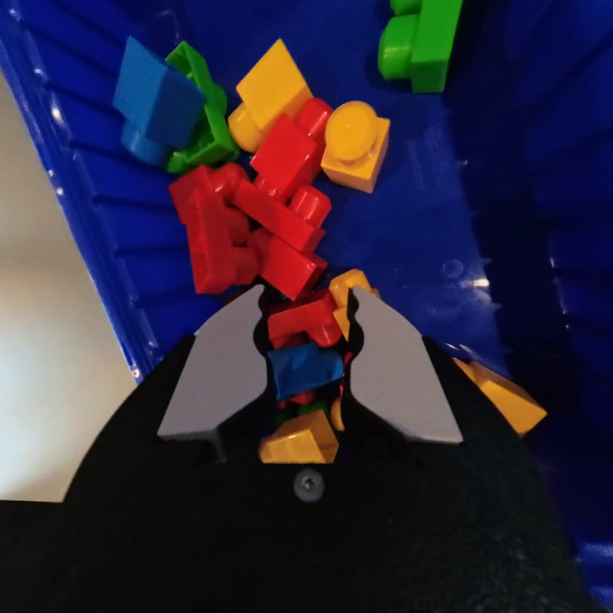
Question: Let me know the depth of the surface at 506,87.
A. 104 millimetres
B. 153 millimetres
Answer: B

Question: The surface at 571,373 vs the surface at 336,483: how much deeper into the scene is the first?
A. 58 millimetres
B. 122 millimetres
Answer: B

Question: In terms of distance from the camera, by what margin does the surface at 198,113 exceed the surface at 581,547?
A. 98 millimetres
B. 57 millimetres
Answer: B

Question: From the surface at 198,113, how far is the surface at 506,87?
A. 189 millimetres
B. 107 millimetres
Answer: A

